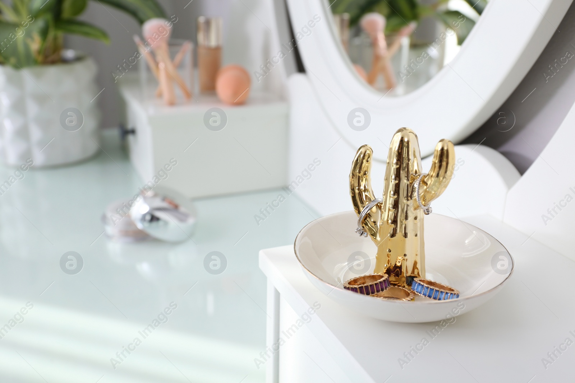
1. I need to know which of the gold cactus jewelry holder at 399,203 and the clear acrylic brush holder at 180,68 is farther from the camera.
clear acrylic brush holder
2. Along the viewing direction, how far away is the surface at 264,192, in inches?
35
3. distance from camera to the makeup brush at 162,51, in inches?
34
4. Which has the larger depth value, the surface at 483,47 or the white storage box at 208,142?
white storage box at 208,142
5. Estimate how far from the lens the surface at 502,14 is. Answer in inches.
24
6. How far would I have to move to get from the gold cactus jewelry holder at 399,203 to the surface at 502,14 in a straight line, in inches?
7
